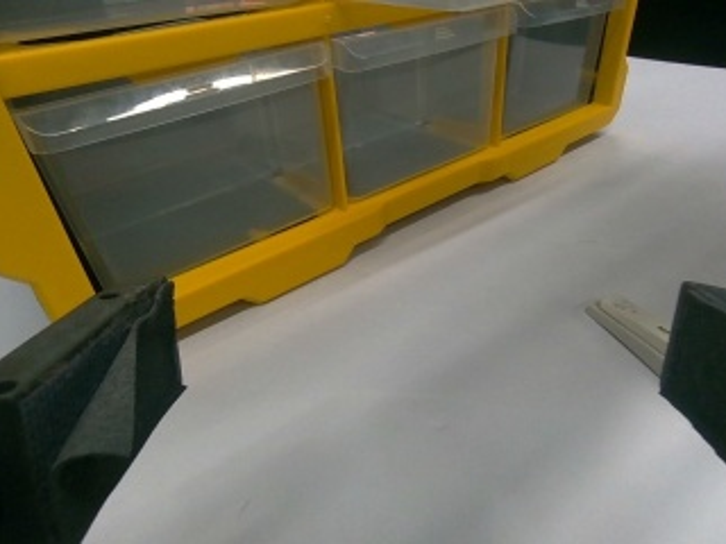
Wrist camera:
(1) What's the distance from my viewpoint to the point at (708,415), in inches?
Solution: Approx. 3.0 in.
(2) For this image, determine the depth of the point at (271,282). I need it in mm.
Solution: Approx. 232 mm.
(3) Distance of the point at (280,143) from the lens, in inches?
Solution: Approx. 8.5 in.
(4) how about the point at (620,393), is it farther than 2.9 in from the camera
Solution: Yes.
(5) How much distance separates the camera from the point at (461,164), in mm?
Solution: Approx. 296 mm.
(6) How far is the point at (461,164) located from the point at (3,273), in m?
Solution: Approx. 0.231 m.
